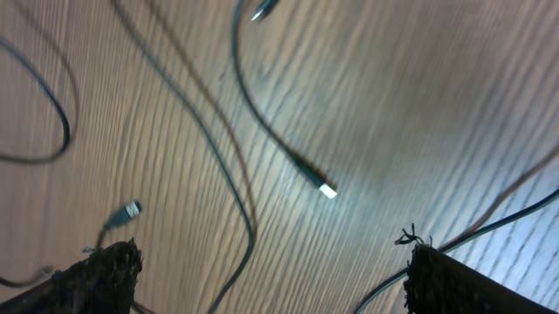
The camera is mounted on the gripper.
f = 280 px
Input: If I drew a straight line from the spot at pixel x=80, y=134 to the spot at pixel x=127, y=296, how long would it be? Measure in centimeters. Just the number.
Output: 26.4
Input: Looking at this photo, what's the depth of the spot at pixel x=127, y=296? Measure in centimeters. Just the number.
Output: 9.0
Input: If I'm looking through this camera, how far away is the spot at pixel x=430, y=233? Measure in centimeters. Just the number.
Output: 22.0
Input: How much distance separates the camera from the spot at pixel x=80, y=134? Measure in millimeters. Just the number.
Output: 291
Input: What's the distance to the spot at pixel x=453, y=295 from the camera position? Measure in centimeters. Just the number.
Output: 7.4
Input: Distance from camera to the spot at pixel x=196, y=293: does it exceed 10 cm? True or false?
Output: true
